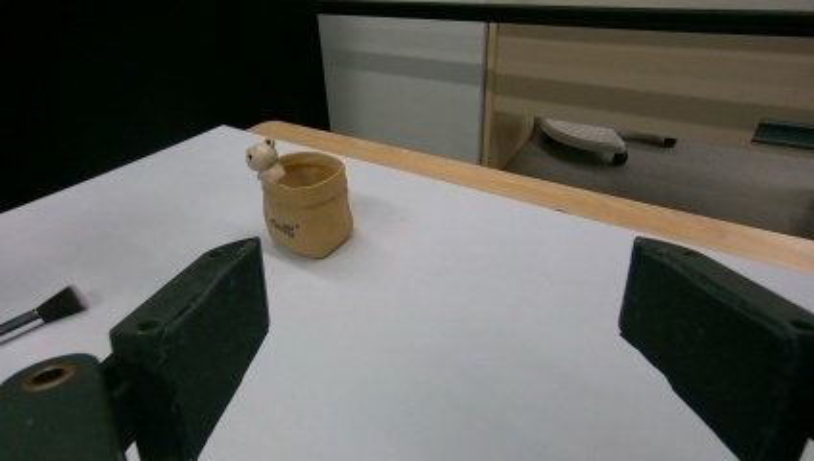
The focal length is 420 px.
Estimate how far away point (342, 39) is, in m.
1.62
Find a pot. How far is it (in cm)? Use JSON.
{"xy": [306, 204], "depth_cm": 35.4}
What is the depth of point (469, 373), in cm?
27.8
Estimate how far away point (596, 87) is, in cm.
132.8
